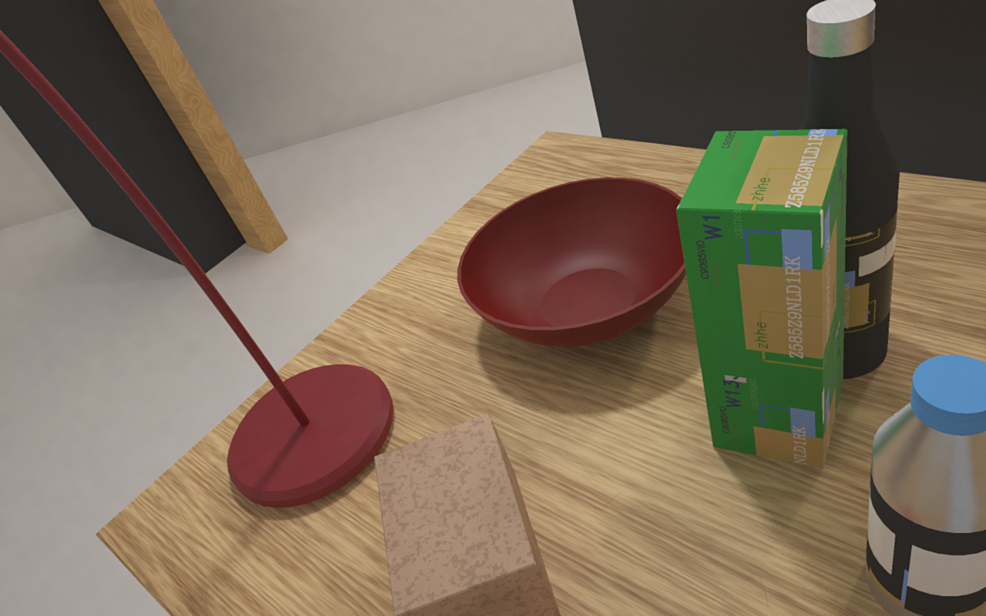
[request] As seen in the photo, which lies farther from the camera: point (773, 337) or the bottle at (931, 496)?
[reply] point (773, 337)
[request] Relative to the box at (769, 288), how far back does point (540, 338) sit, in millimetres?
[reply] 158
[request] What distance separates the bowl at (576, 261) from the camera, in millimetres?
[reply] 641
[request] does point (356, 434) sit closer to the lens than point (511, 287) does
Return a boolean.
[reply] true
[request] Depth check: is point (944, 438) in front of point (823, 423) from the camera's point of view? Return a boolean.
[reply] true
[request] What distance is point (882, 450) from the camera at, in millimetres?
[reply] 312
